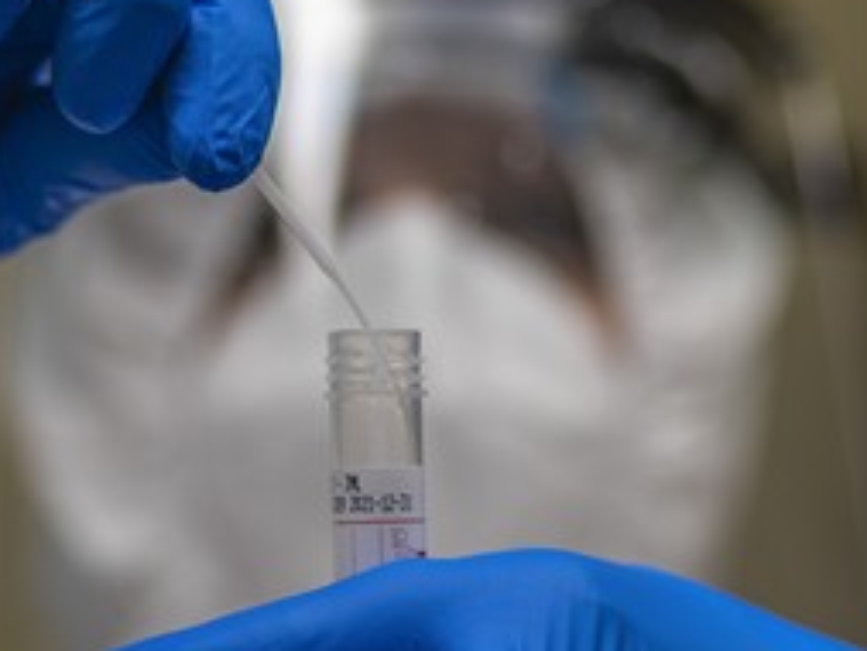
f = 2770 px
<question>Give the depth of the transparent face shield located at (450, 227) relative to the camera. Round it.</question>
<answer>0.79 m</answer>
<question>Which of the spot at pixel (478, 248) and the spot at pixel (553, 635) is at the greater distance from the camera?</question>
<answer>the spot at pixel (478, 248)</answer>
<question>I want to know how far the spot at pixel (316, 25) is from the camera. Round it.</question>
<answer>0.77 m</answer>
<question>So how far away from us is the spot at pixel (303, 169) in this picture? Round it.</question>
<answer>0.77 m</answer>
